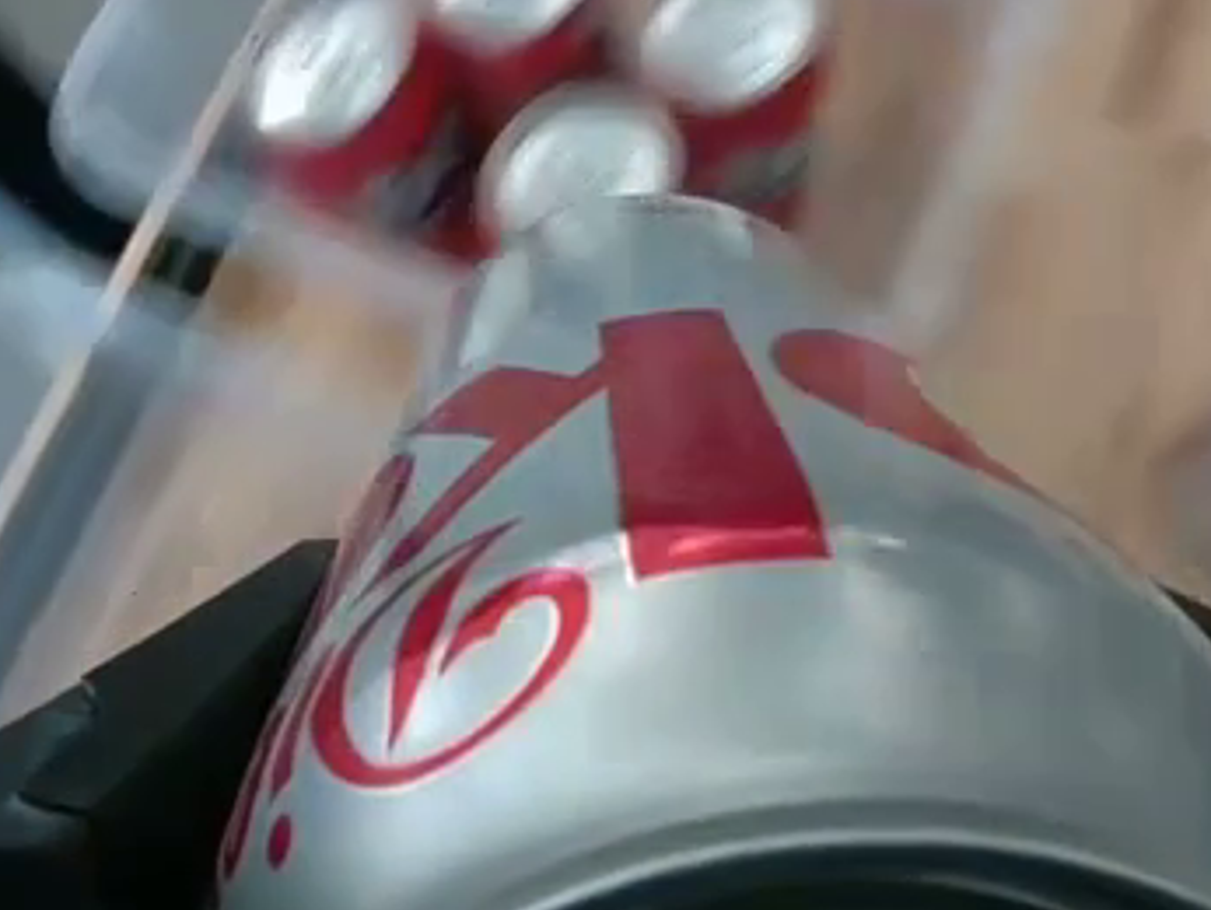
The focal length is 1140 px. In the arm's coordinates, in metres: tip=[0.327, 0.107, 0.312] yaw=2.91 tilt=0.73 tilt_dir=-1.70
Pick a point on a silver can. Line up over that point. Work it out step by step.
Silver can: pixel (761, 701)
Spot straight below the gripper: (699, 593)
Gap right in the picture ~ 0.004 m
Gap up in the picture ~ -0.016 m
Picture right, in the arm's axes = (cos(yaw), sin(yaw)) = (cos(2.91), sin(2.91)) = (-0.973, 0.230)
Picture up, in the arm's axes = (-sin(yaw), cos(yaw)) = (-0.230, -0.973)
Move = gap right * picture right + gap up * picture up = 0.004 * (-0.973, 0.230) + (-0.016) * (-0.230, -0.973) = (0.000, 0.016) m
Goal = tip + move = (0.327, 0.107) + (0.000, 0.016) = (0.327, 0.123) m
Distance to move = sqrt(0.000**2 + 0.016**2) = 0.016 m
Lined up before the move (within 0.02 m)? 0.016 < 0.02, so yes
